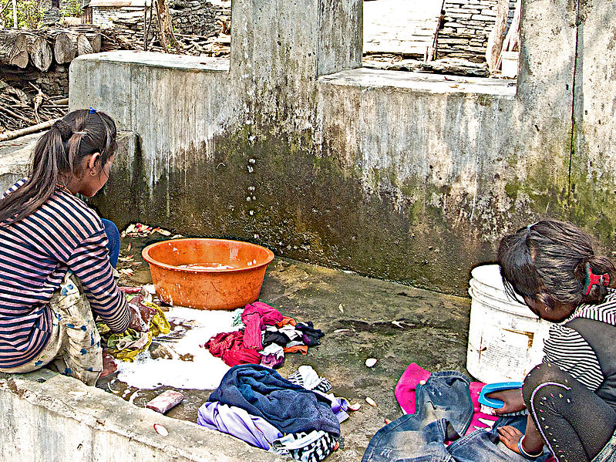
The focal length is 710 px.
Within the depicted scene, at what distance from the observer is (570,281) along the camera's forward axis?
2.35 metres

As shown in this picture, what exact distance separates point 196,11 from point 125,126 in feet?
33.8

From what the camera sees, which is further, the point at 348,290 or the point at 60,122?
the point at 348,290

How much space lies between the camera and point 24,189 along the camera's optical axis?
2861 mm

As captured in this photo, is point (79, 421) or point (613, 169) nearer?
point (79, 421)

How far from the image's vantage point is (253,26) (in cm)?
512

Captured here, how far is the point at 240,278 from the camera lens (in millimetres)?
4447

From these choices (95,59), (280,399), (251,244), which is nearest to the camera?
(280,399)

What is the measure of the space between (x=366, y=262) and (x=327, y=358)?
125 centimetres

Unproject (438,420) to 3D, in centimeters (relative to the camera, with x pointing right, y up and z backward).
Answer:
(57, -83, -308)

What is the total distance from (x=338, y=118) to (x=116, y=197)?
204 centimetres

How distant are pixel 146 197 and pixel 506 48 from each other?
691 centimetres

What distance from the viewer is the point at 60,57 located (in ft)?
33.0

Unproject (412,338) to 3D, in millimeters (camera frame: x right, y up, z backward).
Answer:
(629, -642, -4242)

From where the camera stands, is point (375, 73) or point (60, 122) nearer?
point (60, 122)

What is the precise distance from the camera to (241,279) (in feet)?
14.6

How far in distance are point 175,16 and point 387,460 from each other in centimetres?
1392

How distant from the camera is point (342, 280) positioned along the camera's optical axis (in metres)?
5.07

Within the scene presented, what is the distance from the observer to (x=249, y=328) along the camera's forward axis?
4007 mm

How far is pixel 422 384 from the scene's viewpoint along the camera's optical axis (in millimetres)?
3528

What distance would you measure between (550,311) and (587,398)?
30 cm

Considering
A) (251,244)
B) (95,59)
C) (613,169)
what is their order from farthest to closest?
(95,59), (251,244), (613,169)

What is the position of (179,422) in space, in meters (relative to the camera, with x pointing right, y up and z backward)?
(-0.48, -0.71, -2.65)
